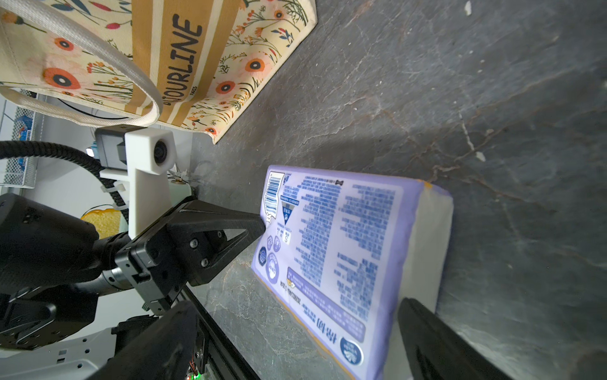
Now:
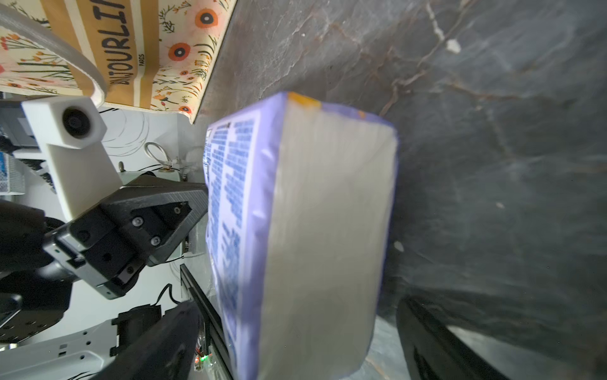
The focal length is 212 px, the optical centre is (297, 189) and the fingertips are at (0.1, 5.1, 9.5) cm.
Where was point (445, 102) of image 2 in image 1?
[473, 190]
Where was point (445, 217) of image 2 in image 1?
[470, 269]
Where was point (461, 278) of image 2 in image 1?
[481, 314]
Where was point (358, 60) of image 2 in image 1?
[405, 142]
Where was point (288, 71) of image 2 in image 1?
[337, 131]
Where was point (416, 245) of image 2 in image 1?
[447, 287]
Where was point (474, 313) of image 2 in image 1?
[490, 339]
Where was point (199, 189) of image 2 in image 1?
[254, 219]
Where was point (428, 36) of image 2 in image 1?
[462, 144]
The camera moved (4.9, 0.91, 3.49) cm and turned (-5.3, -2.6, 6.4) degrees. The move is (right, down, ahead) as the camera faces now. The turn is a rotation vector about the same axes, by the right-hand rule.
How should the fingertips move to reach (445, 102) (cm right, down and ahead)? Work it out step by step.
In image 1: (473, 190)
Lens distortion: small, but non-square pixels can throw off triangulation
Depth ≈ 8.1 cm
Right of the camera ≈ 5.7 cm
Down from the camera ≈ -3.1 cm
Offset = (right, down, depth) − fingertips = (5.7, -3.1, 8.1) − (0.1, 5.1, 9.5) = (5.6, -8.2, -1.4) cm
Between the fingers? no
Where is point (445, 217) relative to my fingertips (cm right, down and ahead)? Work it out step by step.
In image 1: (470, 269)
Lens distortion: small
Without the rotation = (470, 269) rotated by (5.3, 2.6, -6.4) degrees = (489, 230)
Shift in x = 489 − 445 = 44 px
Pixels from centre = 489 − 297 = 192 px
Depth = (focal length × move right − pixels from centre × move ahead) / shift = (212 × 4.9 − 192 × 3.49) / 44 = (1038.8 − 670.08) / 44 = 368.72 / 44 = 8.4 cm
Right of the camera = (x − centre x) × depth / focal length = (445 − 297) × 8.4 / 212 = 5.9 cm
Down from the camera = (y − centre y) × depth / focal length = (217 − 189) × 8.4 / 212 = 1.1 cm
Offset = (right, down, depth) − fingertips = (5.9, 1.1, 8.4) − (0.1, 5.1, 9.5) = (5.8, -4.0, -1.1) cm
Between the fingers? no
